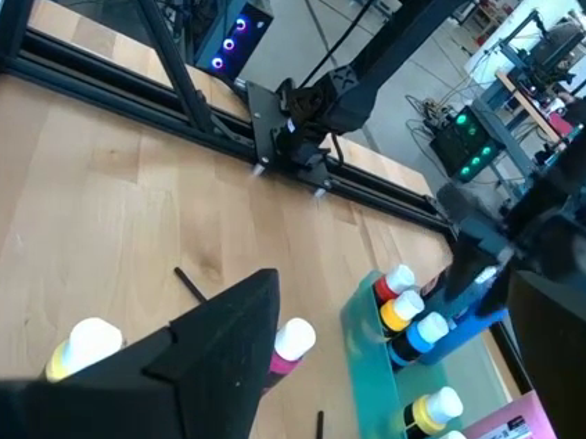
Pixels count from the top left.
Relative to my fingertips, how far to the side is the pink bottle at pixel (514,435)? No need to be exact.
About 14cm right, I think.
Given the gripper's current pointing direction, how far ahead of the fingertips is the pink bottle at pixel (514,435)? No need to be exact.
About 23cm.
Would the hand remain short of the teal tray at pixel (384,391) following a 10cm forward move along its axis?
yep
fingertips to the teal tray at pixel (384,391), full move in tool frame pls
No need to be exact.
You'd move 2cm right, 26cm down and 25cm forward.
